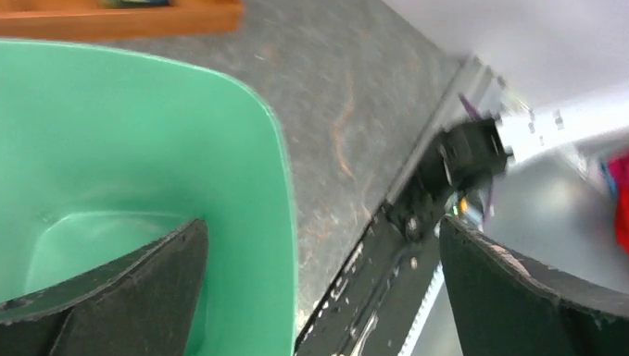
Give the pixel coordinates of the trash bin. (Use "skip" if it's out of view.)
Answer: 104,129
How far does the point at 45,2 lie from the point of view of this shot? [mm]
Answer: 492
